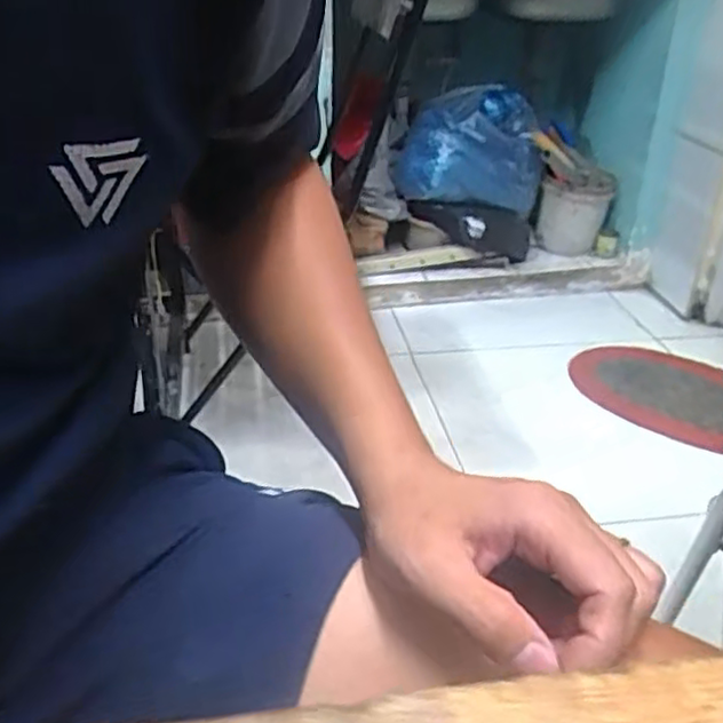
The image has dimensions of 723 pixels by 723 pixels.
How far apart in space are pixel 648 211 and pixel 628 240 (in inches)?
3.64

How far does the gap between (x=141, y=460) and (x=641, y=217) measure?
1579 mm

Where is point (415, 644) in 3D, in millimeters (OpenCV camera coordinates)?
(23, 118, 319)

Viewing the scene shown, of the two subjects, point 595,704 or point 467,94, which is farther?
point 467,94

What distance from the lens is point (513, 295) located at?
1833 mm

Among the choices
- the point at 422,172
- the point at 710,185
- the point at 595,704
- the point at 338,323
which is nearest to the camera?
the point at 595,704

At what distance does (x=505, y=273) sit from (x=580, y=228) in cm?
20.8

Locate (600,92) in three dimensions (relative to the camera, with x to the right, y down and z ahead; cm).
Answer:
(53.9, -60.9, 173.2)

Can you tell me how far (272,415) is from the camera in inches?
56.58

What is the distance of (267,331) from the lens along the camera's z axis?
43.2 cm

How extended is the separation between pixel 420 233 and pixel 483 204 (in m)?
0.158

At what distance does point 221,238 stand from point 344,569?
0.653 feet

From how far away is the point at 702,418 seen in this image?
135.9cm

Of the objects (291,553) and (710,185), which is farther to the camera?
(710,185)

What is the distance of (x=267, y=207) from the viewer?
0.435 metres

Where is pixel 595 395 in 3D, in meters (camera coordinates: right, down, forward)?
(0.455, 0.066, 1.491)

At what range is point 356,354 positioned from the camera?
0.410 metres

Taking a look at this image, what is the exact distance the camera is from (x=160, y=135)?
0.276 m

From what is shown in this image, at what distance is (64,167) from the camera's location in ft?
0.833

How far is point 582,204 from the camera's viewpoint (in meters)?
1.766

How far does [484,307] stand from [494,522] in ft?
5.215

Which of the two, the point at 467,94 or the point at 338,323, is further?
the point at 467,94

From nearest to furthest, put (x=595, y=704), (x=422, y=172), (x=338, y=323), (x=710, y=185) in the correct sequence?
1. (x=595, y=704)
2. (x=338, y=323)
3. (x=710, y=185)
4. (x=422, y=172)
